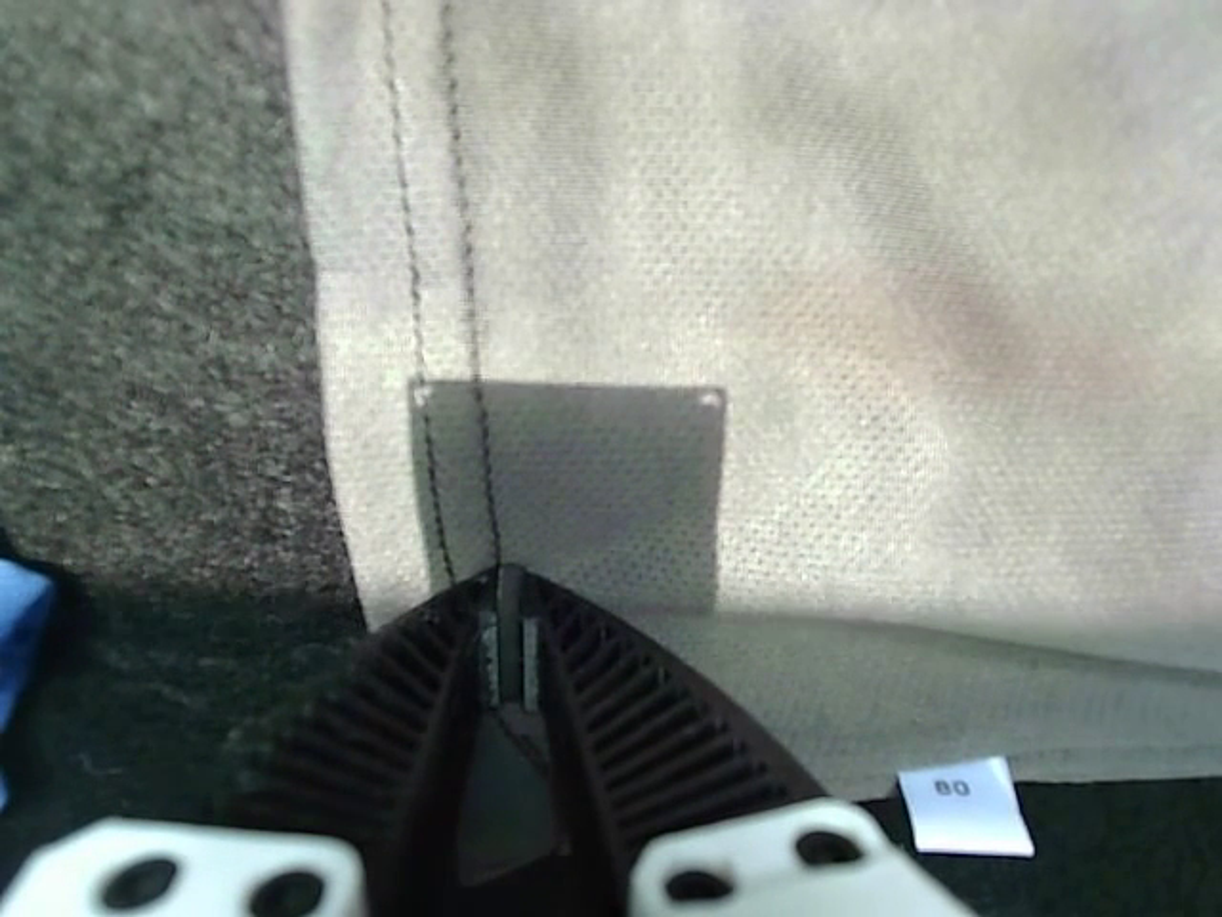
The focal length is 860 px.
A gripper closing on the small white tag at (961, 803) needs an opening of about 1.9 cm.
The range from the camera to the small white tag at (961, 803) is 14.1 cm.
